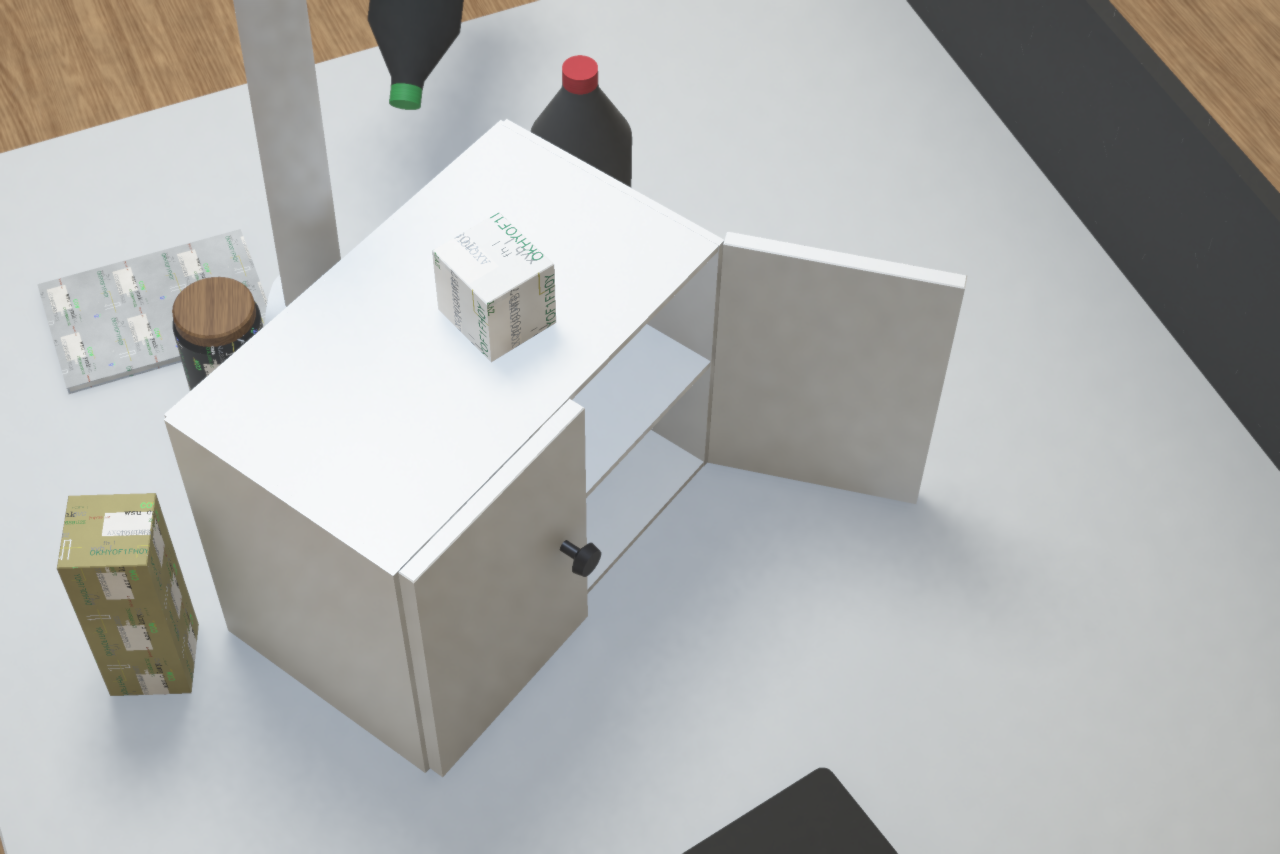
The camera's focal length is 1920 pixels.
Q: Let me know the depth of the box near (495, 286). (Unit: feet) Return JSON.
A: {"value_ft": 4.5}
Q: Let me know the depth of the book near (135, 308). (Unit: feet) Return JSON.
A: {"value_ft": 6.0}
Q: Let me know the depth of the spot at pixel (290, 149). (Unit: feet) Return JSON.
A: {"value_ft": 4.7}
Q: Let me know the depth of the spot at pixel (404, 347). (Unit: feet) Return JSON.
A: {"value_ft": 4.7}
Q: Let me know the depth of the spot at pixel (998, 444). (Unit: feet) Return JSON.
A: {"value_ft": 5.7}
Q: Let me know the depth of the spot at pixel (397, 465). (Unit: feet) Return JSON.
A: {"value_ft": 4.5}
